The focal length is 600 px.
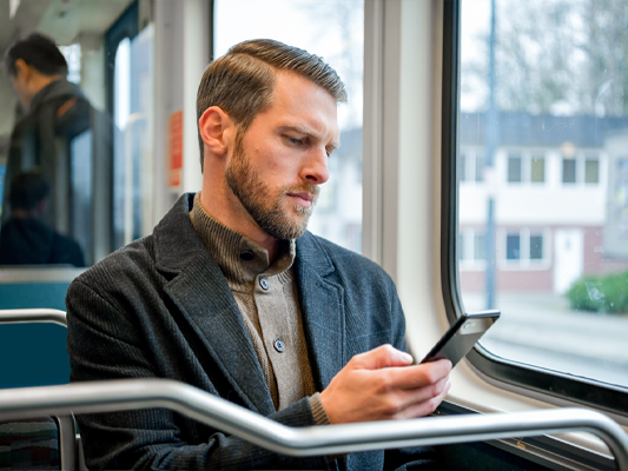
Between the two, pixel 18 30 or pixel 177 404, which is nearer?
pixel 177 404

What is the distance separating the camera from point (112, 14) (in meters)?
3.17

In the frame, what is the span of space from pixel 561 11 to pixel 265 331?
1.16 meters

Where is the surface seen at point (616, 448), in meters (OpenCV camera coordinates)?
(0.46, 0.32, 0.91)

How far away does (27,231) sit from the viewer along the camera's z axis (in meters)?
2.97

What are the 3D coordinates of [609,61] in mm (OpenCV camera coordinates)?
(730, -429, 1486)

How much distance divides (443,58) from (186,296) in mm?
1275

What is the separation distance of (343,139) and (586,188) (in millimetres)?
1052

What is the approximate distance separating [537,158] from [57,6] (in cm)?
249

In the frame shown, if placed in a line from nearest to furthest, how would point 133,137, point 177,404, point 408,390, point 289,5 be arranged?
1. point 177,404
2. point 408,390
3. point 289,5
4. point 133,137

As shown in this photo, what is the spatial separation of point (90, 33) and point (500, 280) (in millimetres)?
2372

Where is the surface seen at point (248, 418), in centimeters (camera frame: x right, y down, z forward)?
(-8, 23, 75)

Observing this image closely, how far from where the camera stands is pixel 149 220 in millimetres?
3370

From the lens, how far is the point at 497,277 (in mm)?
1956

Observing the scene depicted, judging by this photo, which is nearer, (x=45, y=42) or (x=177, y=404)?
(x=177, y=404)

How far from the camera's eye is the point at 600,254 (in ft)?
5.08

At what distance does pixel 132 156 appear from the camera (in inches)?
129

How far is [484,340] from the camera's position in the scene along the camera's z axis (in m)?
1.94

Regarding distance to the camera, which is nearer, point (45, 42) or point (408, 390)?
point (408, 390)

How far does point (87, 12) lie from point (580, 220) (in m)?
2.62

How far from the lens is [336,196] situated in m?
2.49

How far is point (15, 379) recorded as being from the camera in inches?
112

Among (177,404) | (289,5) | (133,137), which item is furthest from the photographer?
(133,137)
